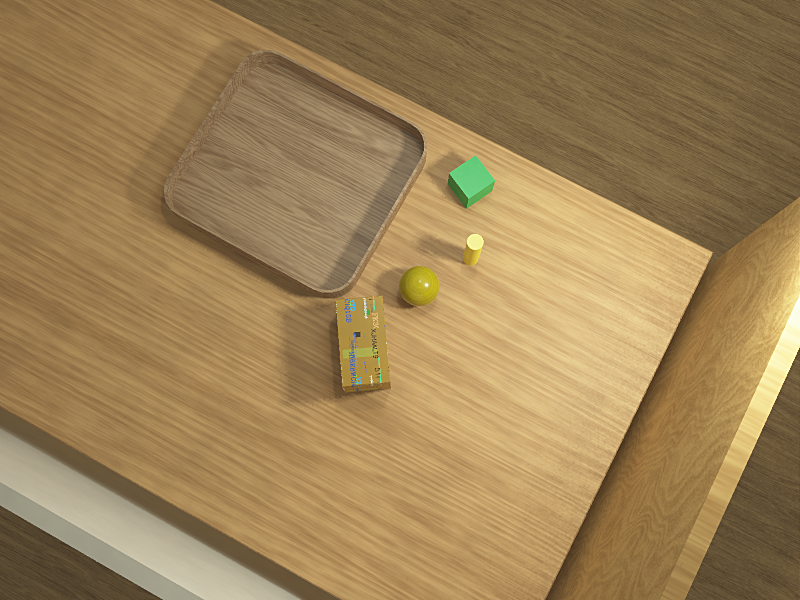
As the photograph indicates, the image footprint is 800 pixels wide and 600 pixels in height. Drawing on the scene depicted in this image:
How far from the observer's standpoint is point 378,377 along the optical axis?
122.7cm

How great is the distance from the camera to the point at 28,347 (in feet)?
4.300

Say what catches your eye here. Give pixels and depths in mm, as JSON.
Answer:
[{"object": "tray", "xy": [297, 173], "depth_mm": 1360}, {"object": "ball", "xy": [419, 286], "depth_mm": 1270}]

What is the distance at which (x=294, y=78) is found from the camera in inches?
54.76

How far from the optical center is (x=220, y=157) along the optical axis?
1.365 meters

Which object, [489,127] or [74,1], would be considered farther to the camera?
[489,127]

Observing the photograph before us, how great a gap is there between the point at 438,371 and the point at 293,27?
118.1 centimetres

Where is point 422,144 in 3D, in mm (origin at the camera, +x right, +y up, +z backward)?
(33, 227, -1355)

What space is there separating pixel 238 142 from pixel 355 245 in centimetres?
23.5

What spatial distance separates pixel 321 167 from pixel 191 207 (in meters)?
0.198

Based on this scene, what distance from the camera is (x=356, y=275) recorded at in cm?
129.5

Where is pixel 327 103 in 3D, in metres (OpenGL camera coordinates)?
(-0.108, 0.293, -1.382)

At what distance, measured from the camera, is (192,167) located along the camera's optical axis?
136.2cm

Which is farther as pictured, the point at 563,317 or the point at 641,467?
the point at 563,317

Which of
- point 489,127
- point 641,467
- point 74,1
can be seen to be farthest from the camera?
point 489,127

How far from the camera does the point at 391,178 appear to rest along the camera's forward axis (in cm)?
135.8

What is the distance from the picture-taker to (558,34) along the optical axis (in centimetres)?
216.7

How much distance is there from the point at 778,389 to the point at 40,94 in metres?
1.105
